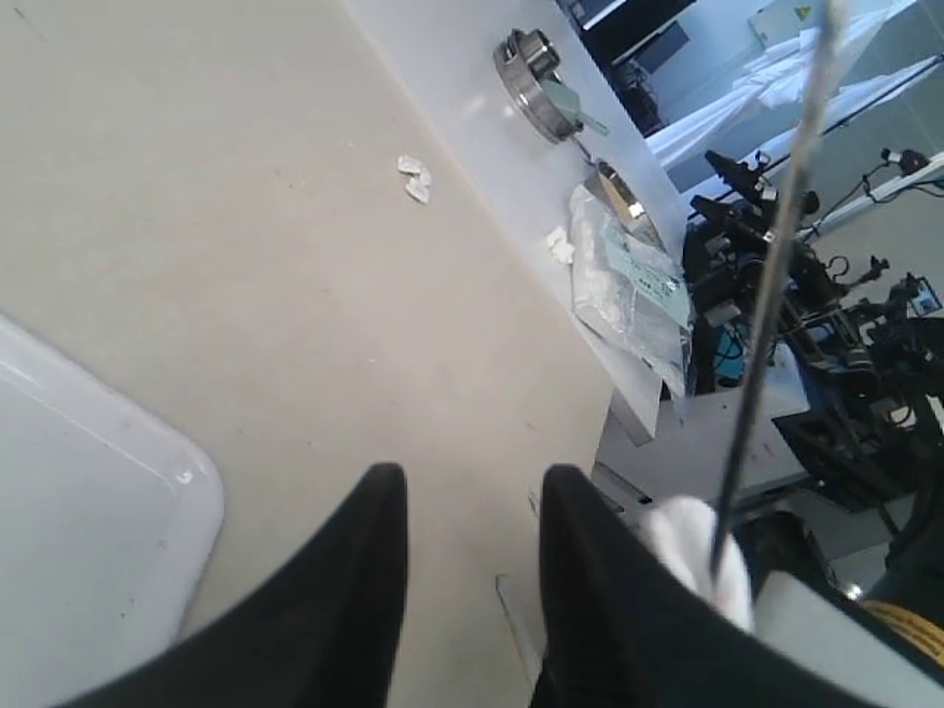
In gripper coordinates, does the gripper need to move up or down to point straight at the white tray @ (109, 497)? down
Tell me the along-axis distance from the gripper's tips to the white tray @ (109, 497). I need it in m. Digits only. 0.171
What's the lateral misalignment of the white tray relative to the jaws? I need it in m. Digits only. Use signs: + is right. -0.159
